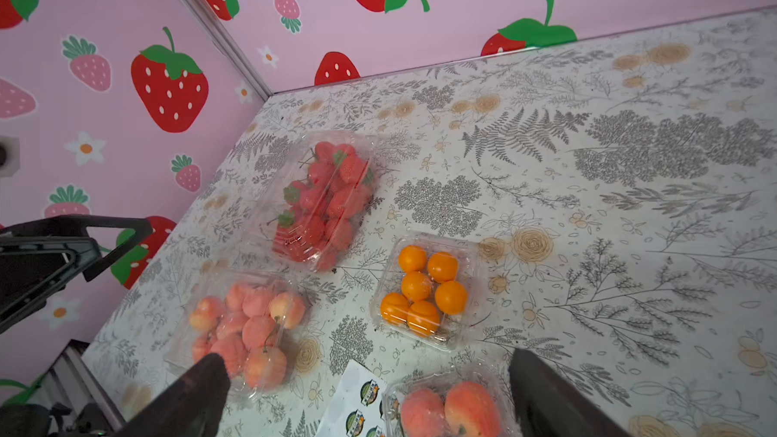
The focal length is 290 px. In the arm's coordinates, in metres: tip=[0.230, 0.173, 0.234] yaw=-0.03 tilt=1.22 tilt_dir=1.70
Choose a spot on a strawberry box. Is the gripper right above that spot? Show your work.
Strawberry box: pixel (304, 223)
Where the gripper would land: (466, 436)
Gap right in the picture ≈ -0.165 m
Gap up in the picture ≈ 0.223 m
Picture right, in the arm's axes = (cos(yaw), sin(yaw)) = (cos(-0.03), sin(-0.03)) = (1.000, -0.030)
Picture up, in the arm's axes = (-sin(yaw), cos(yaw)) = (0.030, 1.000)
Move = gap right · picture right + gap up · picture up = -0.165 · (1.000, -0.030) + 0.223 · (0.030, 1.000) = (-0.158, 0.228) m
Goal = tip + move = (0.230, 0.173) + (-0.158, 0.228) = (0.072, 0.401) m
Distance to move = √((-0.158)² + 0.228²) = 0.277 m
Lined up (within 0.02 m)? 0.277 ≥ 0.02, so no
